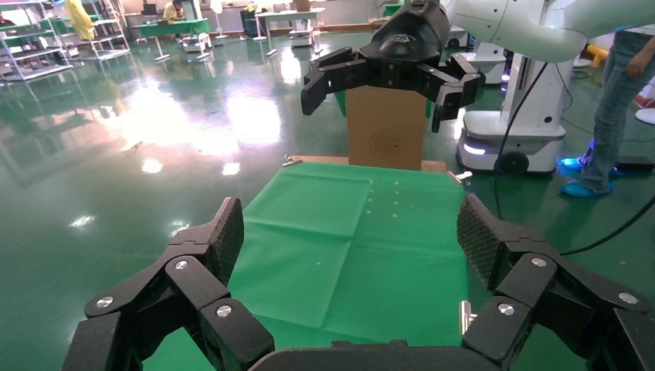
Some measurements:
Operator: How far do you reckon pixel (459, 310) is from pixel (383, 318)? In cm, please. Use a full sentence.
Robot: The 3D distance between pixel (459, 310) and pixel (383, 318) comes to 14.2 cm.
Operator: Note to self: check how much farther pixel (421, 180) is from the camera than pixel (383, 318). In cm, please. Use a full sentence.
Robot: The offset in depth of pixel (421, 180) relative to pixel (383, 318) is 37.4 cm.
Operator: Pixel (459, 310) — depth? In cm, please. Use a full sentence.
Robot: The estimated depth of pixel (459, 310) from the camera is 61.6 cm.
